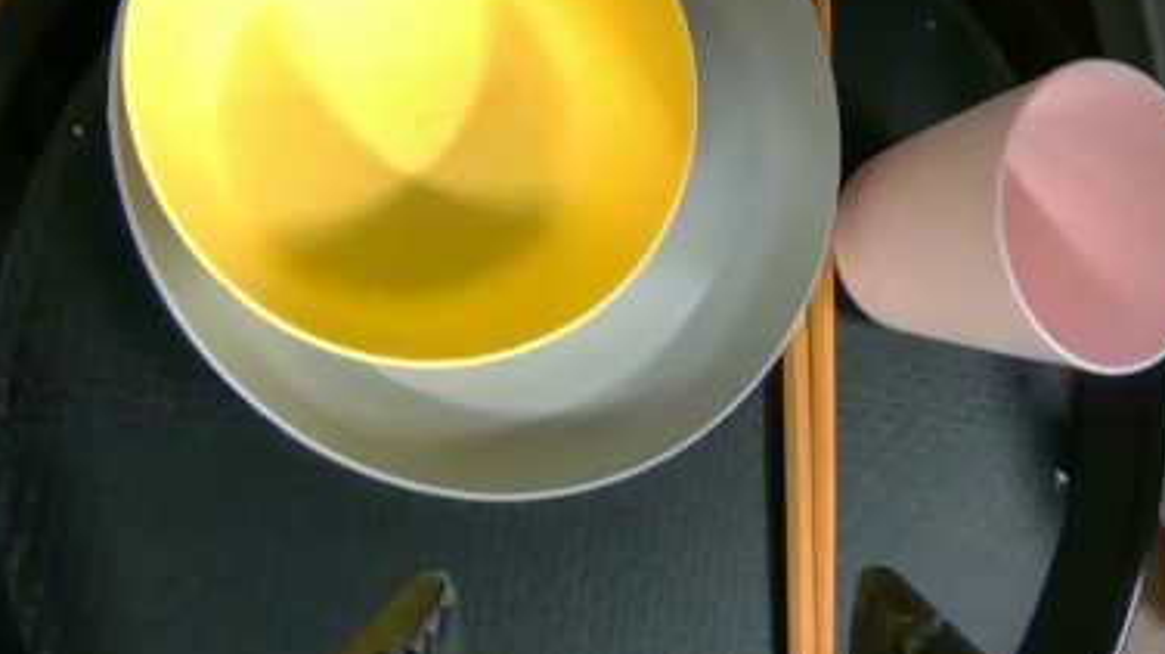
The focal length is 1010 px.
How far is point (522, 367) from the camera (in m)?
0.269
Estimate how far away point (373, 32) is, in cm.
25.4
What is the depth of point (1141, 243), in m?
0.273
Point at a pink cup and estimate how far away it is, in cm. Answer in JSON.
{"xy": [1073, 268], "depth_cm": 28.2}
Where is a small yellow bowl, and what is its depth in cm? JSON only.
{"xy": [410, 75], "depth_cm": 25.8}
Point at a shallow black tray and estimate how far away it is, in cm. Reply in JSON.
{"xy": [150, 559], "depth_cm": 23.0}
